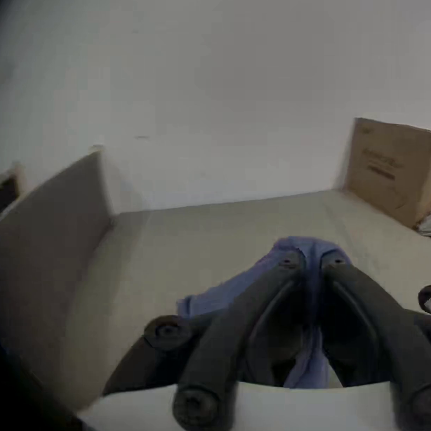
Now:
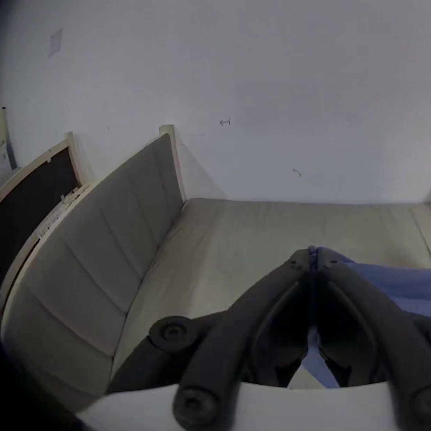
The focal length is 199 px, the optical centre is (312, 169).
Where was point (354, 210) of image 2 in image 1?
[264, 204]
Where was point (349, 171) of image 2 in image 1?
[252, 168]
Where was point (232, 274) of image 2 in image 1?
[154, 263]
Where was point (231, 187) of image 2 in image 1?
[153, 198]
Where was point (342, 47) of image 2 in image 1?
[231, 63]
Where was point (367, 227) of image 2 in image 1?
[276, 214]
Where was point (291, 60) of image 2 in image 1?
[191, 79]
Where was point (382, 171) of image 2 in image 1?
[283, 164]
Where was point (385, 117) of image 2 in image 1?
[275, 116]
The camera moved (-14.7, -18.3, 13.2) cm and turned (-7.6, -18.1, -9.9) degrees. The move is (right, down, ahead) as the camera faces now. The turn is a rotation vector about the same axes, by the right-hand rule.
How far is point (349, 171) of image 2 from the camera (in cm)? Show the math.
In image 1: (252, 168)
Lens distortion: small
Corrected for the turn = (252, 168) rotated by (7.6, 18.1, 9.9) degrees = (319, 137)
Parallax in y = 137 − 171 = -34 px
Pixels from centre = 137 − 169 = -32 px
Depth = (focal length × move down − pixels from centre × move ahead) ÷ parallax = (199 × (-18.3) − (-32) × 13.2) ÷ (-34) = (-3641.7 − (-422.4)) ÷ (-34) = -3219.3 ÷ (-34) = 94.7 cm
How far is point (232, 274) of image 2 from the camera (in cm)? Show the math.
In image 1: (154, 263)
Lens distortion: too large to triangulate
Depth ≈ 57.8 cm
